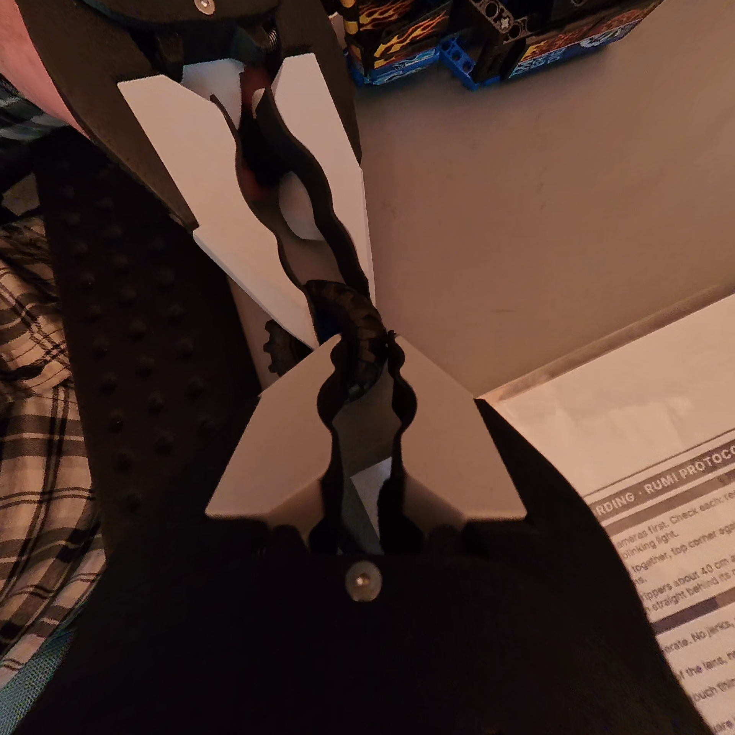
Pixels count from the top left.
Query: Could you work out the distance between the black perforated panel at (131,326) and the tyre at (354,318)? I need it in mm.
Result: 133 millimeters
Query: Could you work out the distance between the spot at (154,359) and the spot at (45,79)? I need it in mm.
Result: 112 millimeters
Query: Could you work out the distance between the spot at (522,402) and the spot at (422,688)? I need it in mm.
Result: 134 millimeters
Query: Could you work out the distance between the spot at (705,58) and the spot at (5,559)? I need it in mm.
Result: 476 millimeters
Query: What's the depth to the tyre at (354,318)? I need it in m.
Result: 0.127 meters
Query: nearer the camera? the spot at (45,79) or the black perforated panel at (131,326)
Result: the spot at (45,79)
